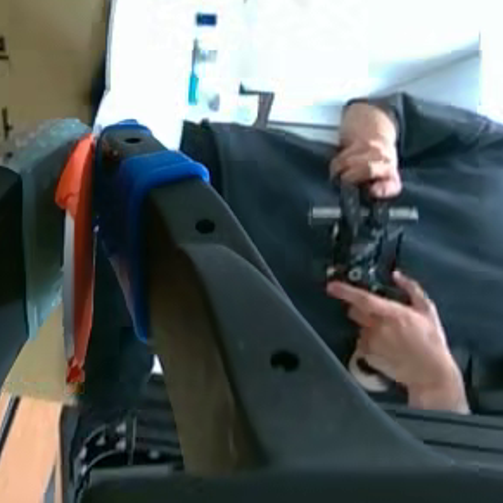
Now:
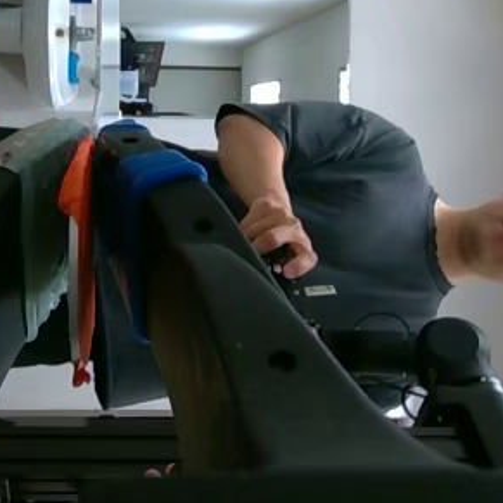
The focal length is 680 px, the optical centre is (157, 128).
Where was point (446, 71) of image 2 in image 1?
out of view
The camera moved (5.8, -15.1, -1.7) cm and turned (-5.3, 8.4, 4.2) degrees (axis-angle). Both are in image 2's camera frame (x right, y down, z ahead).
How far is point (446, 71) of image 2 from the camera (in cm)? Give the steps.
Same point in image 1: out of view, so can't triangulate
Estimated depth ≈ 266.0 cm
